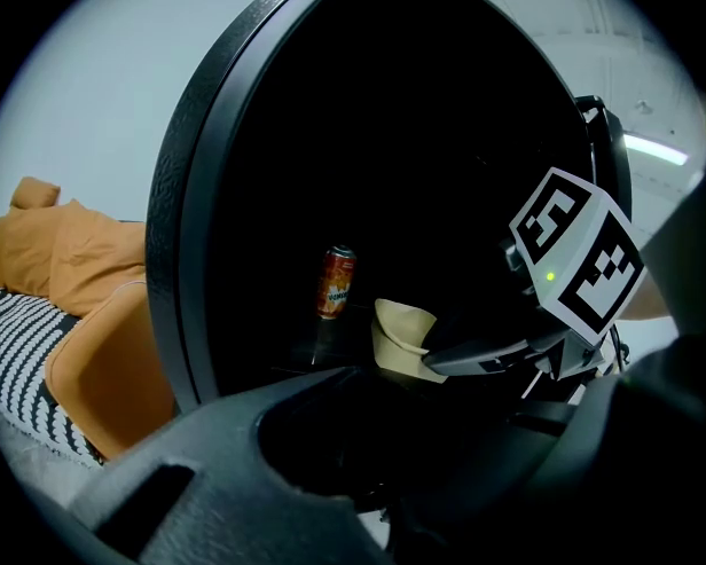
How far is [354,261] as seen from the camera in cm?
26.8

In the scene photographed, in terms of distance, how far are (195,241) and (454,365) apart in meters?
0.18

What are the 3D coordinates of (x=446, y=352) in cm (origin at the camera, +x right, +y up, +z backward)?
(8.2, -6.1, -13.4)

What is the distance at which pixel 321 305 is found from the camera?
10.64 inches

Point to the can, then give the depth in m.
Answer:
[337,283], 0.263 m

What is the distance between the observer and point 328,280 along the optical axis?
0.26 metres

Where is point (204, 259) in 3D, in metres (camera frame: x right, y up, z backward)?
(-0.052, 0.008, -0.049)

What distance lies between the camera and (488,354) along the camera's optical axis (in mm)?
99

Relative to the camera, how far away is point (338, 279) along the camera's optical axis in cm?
26.1

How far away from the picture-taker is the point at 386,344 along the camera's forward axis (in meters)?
0.18

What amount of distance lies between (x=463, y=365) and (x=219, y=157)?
18.7cm

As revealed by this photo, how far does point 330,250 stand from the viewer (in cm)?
25.8

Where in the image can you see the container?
(402,336)

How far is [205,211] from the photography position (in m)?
0.04
